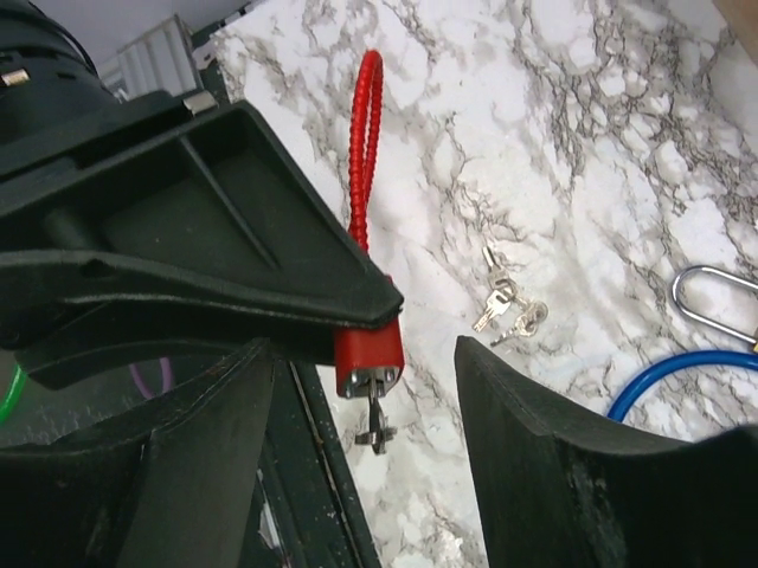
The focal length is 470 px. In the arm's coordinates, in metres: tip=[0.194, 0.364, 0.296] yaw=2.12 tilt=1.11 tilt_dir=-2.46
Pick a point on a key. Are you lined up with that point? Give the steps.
Key: at (499, 302)
Going straight down, the gripper lands at: (363, 347)
Error right in the picture ≈ 0.043 m
Error up in the picture ≈ 0.064 m
Picture right, in the arm's axes = (cos(yaw), sin(yaw)) = (cos(2.12), sin(2.12)) = (-0.522, 0.853)
Picture up, in the arm's axes = (-sin(yaw), cos(yaw)) = (-0.853, -0.522)
Move = error right × picture right + error up × picture up = 0.043 × (-0.522, 0.853) + 0.064 × (-0.853, -0.522) = (-0.077, 0.003) m
Goal = tip + move = (0.194, 0.364) + (-0.077, 0.003) = (0.117, 0.367) m
Length of the move = √((-0.077)² + 0.003²) = 0.077 m
Lined up (within 0.02 m)? 0.077 ≥ 0.02, so no
